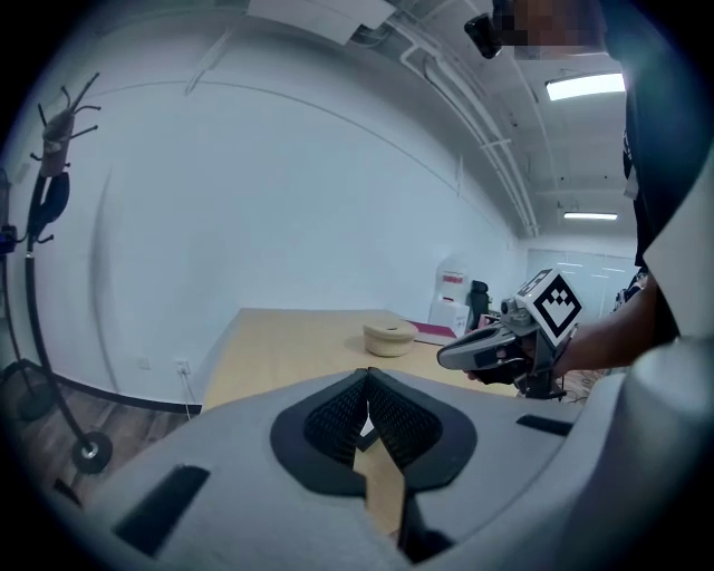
Operator: I need to know: is point (407, 182) over 110 inches from the camera? (yes/no)
Robot: no
Operator: Which is at a greater distance from the camera, point (363, 416) or point (387, 228)?
Robot: Farther: point (387, 228)
Operator: How far away from the viewer does point (488, 195) sit? (Unit: inches)
Robot: Point (488, 195) sits about 83.6 inches away.
Operator: In three-dimensional space, how far apart are point (211, 319) and point (387, 228)? (Unit: inches)
Robot: I get 52.0 inches.
Operator: Is the gap between the camera and point (244, 284) smaller than 50 inches? (yes/no)
Robot: yes
Operator: Of the two, point (211, 319) and point (362, 187), which one is farther back?
Robot: Point (362, 187) is the more distant one.
Operator: Please estimate how far point (407, 182) lies from point (244, 284). (Unit: inches)
Robot: About 57.5 inches, straight-line.
